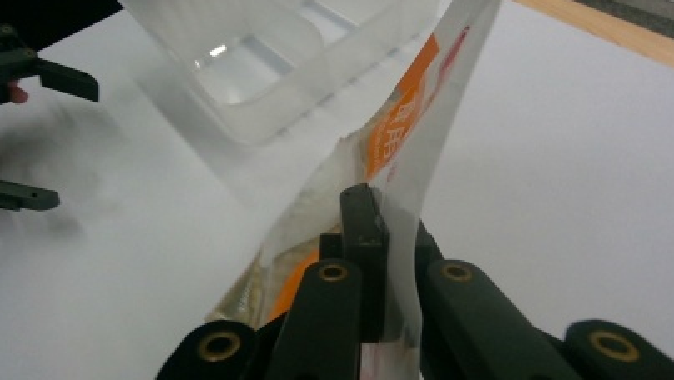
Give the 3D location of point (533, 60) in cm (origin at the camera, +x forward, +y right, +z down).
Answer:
(29.0, 15.8, -10.4)

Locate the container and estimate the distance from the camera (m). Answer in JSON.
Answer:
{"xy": [274, 50], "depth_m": 0.334}

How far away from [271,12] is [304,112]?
0.284ft

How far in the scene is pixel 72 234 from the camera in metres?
0.264

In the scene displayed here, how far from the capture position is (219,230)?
0.820 feet

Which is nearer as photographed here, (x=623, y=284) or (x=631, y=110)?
(x=623, y=284)

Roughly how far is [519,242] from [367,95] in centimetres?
15.7

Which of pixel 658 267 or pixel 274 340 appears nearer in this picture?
pixel 274 340

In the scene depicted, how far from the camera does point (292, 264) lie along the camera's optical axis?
9.01 inches

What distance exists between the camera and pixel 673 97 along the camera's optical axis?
25.4cm

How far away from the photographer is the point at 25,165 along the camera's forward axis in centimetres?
30.4

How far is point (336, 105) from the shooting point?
292mm

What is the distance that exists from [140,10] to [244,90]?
9.5 cm

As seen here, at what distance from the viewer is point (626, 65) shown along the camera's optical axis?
0.901 feet

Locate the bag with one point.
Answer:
[404,125]

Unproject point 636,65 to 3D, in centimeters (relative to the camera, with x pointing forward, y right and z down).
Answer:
(27.3, 22.8, -9.5)

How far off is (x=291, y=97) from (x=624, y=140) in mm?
230

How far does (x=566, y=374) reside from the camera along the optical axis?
0.047m

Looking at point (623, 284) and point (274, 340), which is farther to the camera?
point (623, 284)
